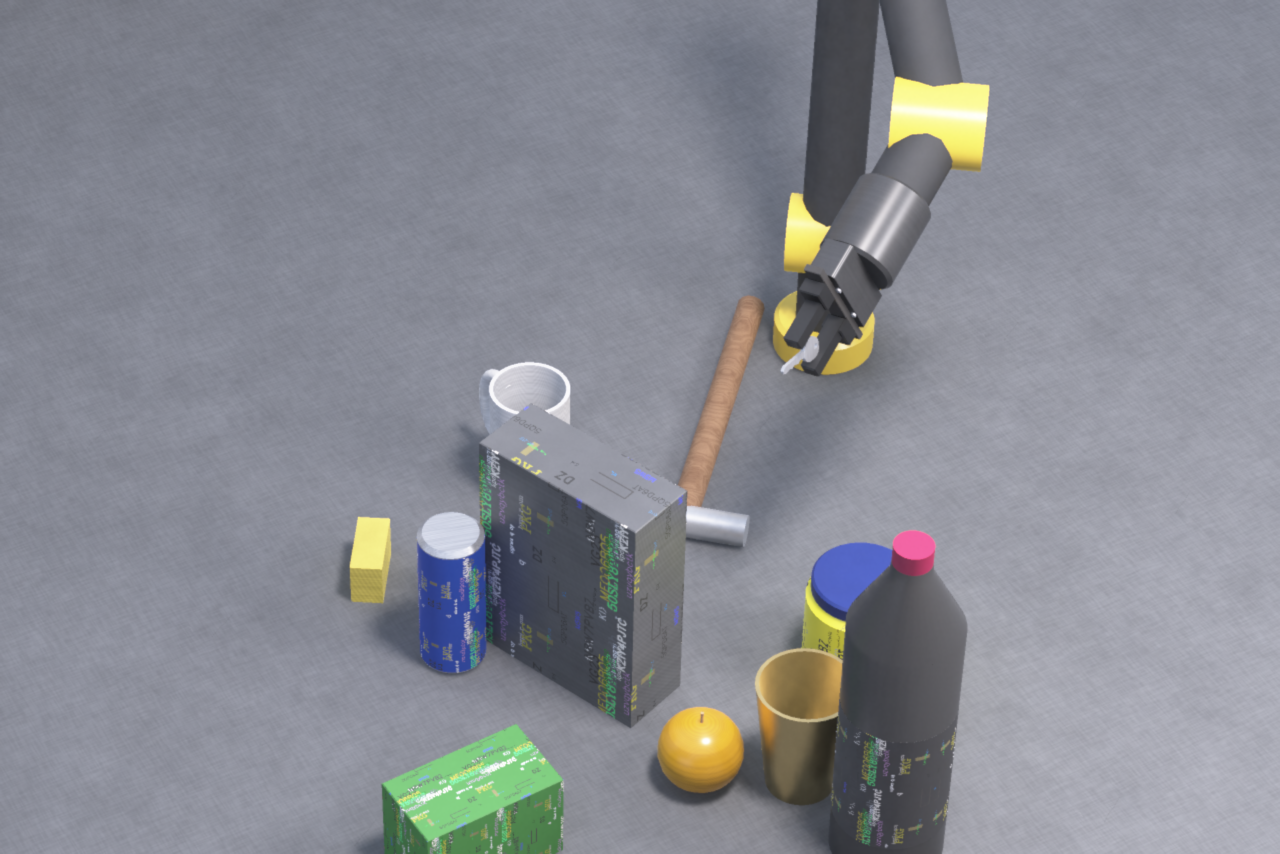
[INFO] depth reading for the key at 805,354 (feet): 9.0
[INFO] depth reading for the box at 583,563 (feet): 9.0
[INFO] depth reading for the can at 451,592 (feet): 9.2
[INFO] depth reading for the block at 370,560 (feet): 9.5
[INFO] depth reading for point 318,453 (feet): 10.0
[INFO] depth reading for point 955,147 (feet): 9.1
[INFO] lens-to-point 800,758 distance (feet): 8.9
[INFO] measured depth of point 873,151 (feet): 11.1
